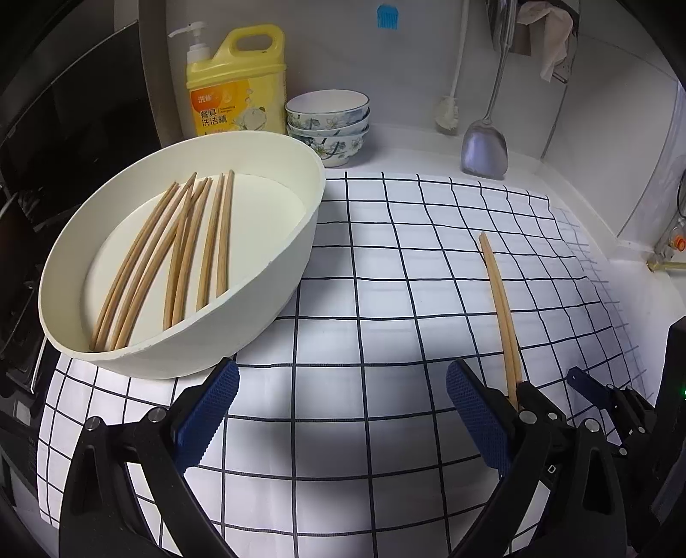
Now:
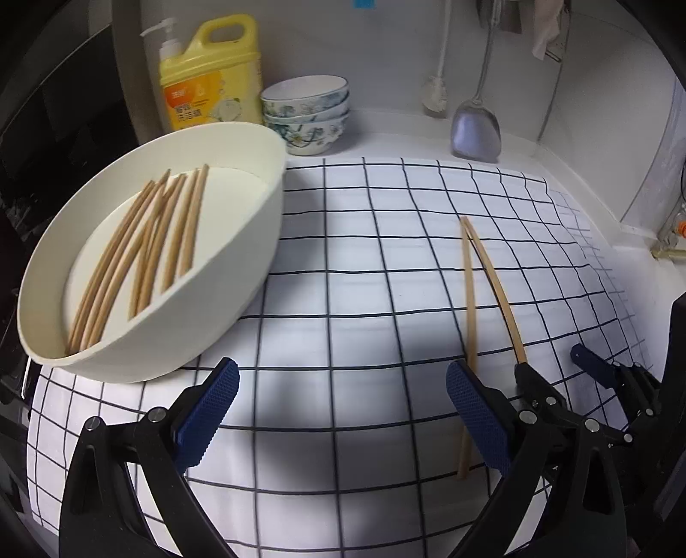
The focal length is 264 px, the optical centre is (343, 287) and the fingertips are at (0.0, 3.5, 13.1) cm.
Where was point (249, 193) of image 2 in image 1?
[280, 202]
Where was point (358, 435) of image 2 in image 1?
[387, 424]
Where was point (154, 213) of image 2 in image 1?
[183, 214]
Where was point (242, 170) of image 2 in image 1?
[269, 179]
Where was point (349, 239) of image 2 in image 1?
[373, 249]
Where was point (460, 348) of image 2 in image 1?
[473, 348]
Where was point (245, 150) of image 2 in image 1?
[274, 159]
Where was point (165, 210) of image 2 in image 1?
[194, 211]
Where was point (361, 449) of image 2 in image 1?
[389, 437]
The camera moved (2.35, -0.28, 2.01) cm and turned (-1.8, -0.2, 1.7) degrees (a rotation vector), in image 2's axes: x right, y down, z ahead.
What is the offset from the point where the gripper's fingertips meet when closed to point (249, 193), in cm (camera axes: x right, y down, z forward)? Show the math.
Same point in image 1: (280, 202)
Lens distortion: too large to triangulate
Depth ≈ 23.3 cm
Right of the camera ≈ -9.1 cm
Down from the camera ≈ -9.1 cm
Offset = (right, down, depth) − fingertips = (-9.1, -9.1, 23.3) − (0.0, 3.5, 13.1) = (-9.1, -12.6, 10.2) cm
Would the fingertips close on that exact spot? no
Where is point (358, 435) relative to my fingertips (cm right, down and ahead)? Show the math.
Same point in image 1: (387, 424)
Lens distortion: too large to triangulate
Depth ≈ 13.6 cm
Right of the camera ≈ 0.9 cm
Down from the camera ≈ 8.6 cm
Offset = (right, down, depth) − fingertips = (0.9, 8.6, 13.6) − (0.0, 3.5, 13.1) = (0.9, 5.1, 0.5) cm
Would the fingertips close on that exact spot? no
